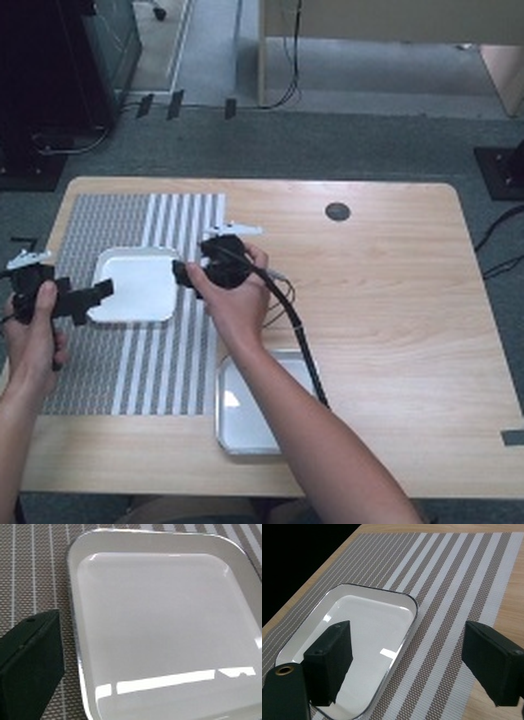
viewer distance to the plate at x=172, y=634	19.6 centimetres.
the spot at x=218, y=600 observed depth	22.1 centimetres.
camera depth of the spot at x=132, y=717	16.2 centimetres.
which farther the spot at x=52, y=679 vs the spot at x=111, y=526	The spot at x=111, y=526.
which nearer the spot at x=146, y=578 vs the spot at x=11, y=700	The spot at x=11, y=700.
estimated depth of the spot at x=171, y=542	22.8 centimetres.
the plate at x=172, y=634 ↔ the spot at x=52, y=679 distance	12.0 centimetres.
